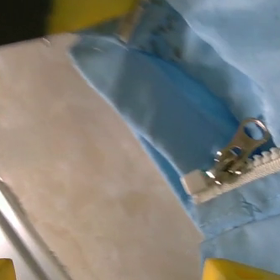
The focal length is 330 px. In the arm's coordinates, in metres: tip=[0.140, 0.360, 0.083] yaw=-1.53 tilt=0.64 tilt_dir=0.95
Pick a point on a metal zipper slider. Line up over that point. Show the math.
Metal zipper slider: pixel (237, 149)
Spot straight below the gripper: (188, 213)
Error right in the picture: about 0.025 m
Error up in the picture: about 0.033 m
Picture right, in the arm's axes = (cos(yaw), sin(yaw)) = (cos(-1.53), sin(-1.53)) = (0.041, -0.999)
Picture up, in the arm's axes = (-sin(yaw), cos(yaw)) = (0.999, 0.041)
Move = error right * picture right + error up * picture up = 0.025 * (0.041, -0.999) + 0.033 * (0.999, 0.041) = (0.034, -0.024) m
Target = tip + move = (0.140, 0.360) + (0.034, -0.024) = (0.174, 0.336) m
Length of the move = sqrt(0.034^2 + (-0.024)^2) = 0.042 m
Lined up before the move (within 0.02 m)? 0.042 >= 0.02, so no
